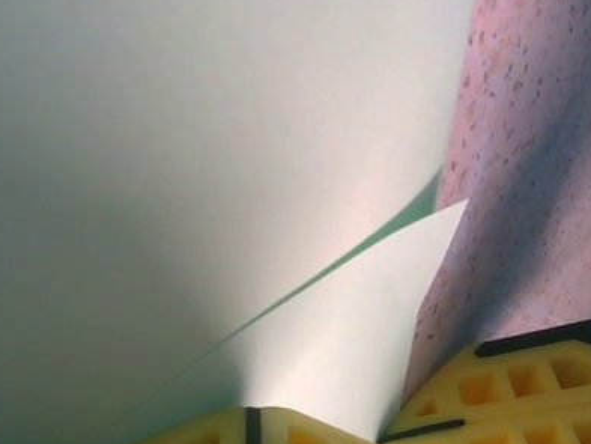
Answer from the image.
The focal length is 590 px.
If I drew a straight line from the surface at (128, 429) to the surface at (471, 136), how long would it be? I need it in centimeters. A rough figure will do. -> ~9 centimeters
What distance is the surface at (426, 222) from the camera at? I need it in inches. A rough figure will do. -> ~5 inches
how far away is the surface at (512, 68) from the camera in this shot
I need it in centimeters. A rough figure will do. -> ~13 centimeters
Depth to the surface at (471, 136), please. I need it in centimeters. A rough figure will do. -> ~13 centimeters
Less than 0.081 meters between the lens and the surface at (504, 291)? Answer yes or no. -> no
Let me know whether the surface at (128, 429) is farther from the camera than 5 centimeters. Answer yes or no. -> yes
